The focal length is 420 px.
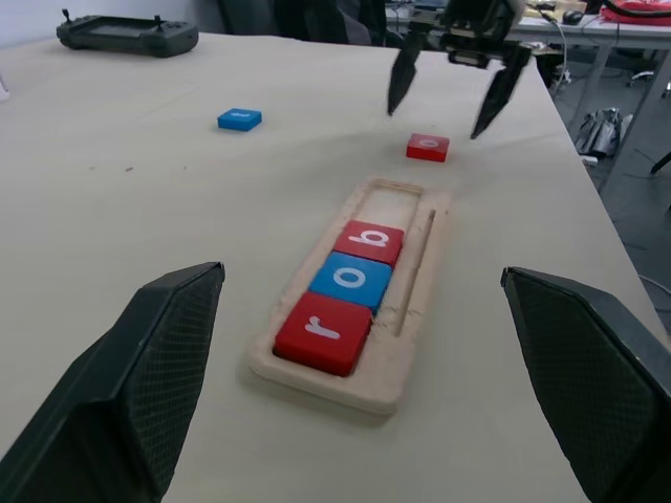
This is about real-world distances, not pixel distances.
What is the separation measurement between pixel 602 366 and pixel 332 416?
94 millimetres

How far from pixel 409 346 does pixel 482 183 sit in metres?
0.170

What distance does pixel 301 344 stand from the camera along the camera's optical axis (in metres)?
0.148

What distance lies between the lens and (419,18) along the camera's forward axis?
30.7 cm

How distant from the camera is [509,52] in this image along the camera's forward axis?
0.970 feet

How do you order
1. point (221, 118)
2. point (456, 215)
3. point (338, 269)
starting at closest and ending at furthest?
point (338, 269), point (456, 215), point (221, 118)

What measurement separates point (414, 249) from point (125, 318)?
0.521 feet

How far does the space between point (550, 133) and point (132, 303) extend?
15.01 inches

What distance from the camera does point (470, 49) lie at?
12.07 inches

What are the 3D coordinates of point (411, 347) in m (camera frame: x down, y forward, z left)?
(0.034, 0.154, -0.028)

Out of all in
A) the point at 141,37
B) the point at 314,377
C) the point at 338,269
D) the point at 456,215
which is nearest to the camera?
the point at 314,377

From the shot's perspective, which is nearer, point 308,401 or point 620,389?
point 620,389

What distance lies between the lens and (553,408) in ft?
0.257

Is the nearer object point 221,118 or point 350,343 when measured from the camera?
point 350,343

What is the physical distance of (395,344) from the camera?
15.5 cm

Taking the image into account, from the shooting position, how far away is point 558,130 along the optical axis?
366 millimetres

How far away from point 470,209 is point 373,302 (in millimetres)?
121

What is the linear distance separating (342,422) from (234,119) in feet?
0.940

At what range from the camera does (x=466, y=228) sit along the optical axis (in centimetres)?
23.6

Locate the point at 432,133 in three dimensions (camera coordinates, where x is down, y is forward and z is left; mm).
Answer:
(-104, 352, -82)

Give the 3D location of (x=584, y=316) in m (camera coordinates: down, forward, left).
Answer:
(0.011, 0.071, -0.043)

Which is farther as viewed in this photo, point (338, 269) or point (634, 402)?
point (338, 269)

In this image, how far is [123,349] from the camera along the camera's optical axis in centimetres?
6.1
